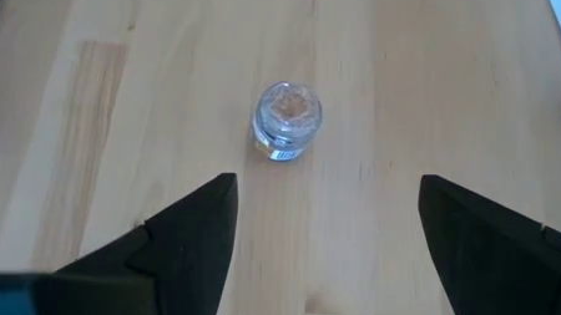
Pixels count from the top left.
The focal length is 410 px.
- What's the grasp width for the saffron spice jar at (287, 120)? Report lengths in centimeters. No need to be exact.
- 4 cm
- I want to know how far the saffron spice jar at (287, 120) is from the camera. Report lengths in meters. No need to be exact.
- 0.24 m
